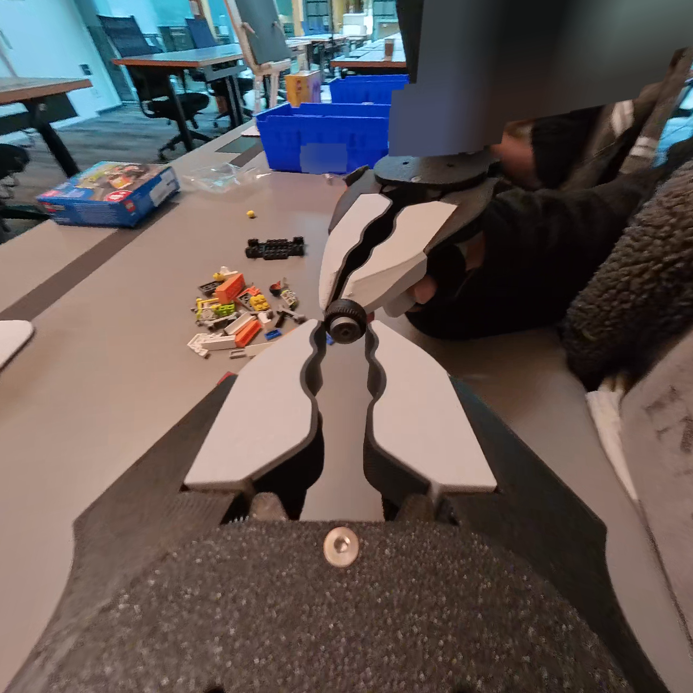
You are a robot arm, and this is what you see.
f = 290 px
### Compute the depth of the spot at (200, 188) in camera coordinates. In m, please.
0.545

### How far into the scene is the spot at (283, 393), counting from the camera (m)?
0.086

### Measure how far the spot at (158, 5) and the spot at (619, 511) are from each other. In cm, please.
725.5

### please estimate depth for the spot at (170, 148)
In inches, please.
122.6

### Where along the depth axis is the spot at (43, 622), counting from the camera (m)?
0.157

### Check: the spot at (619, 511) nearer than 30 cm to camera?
Yes

